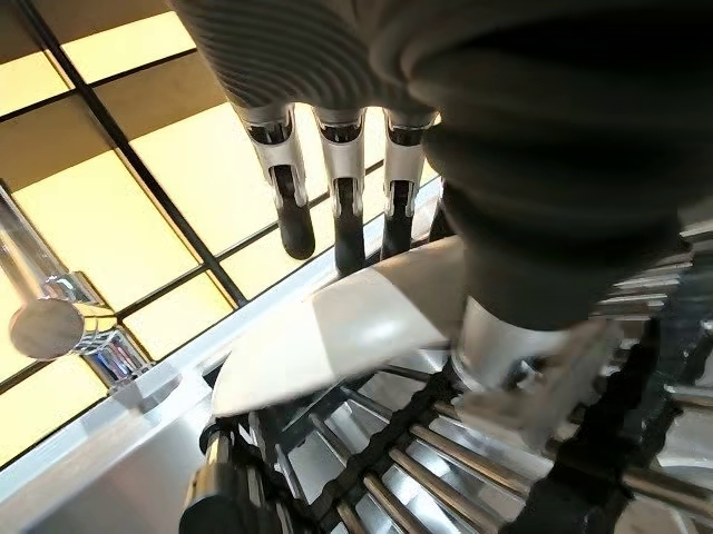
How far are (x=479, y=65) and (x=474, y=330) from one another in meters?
0.063

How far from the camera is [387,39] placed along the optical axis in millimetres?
61

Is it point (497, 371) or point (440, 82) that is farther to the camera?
point (497, 371)

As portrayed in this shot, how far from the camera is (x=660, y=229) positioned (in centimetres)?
5.6

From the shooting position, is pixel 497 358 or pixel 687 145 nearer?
pixel 687 145

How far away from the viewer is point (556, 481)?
0.089m

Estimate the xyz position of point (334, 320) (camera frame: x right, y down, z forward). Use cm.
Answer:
(-1.0, 1.1, 12.0)

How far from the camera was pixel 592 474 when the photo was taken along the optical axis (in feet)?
0.288

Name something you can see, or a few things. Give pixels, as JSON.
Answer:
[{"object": "chrome tap", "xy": [51, 324]}, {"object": "plate", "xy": [335, 333]}]

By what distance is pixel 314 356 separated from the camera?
119 mm

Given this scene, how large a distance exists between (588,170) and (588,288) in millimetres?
24

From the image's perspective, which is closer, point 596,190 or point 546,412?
point 596,190

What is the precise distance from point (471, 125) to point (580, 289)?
0.037 meters

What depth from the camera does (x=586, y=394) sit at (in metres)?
0.101

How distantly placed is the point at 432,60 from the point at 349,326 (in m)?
0.080

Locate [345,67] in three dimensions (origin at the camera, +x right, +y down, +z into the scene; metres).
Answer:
(-0.004, -0.049, 0.077)

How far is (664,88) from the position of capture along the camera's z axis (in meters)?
0.043

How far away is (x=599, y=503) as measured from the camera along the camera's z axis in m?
0.082
